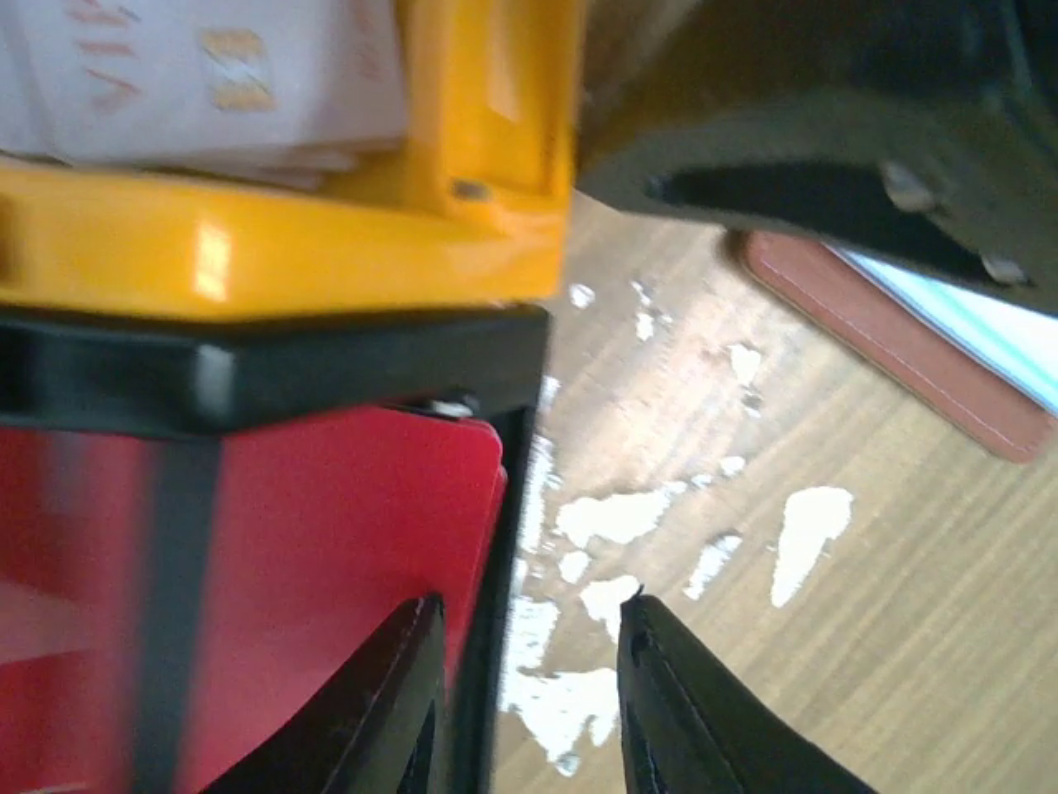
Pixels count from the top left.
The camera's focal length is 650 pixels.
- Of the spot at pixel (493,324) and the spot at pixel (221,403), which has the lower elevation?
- The spot at pixel (493,324)
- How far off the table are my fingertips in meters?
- Approx. 0.052 metres
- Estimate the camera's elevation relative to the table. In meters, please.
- Approx. 0.134 metres
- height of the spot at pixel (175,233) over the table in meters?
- Approx. 0.079 metres
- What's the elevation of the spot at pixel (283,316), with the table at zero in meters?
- Approx. 0.073 metres
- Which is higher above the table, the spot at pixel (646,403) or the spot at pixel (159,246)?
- The spot at pixel (159,246)
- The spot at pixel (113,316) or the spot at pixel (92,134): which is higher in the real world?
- The spot at pixel (113,316)
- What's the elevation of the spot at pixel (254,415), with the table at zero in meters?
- Approx. 0.076 metres
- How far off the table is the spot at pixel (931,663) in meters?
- Approx. 0.000 metres
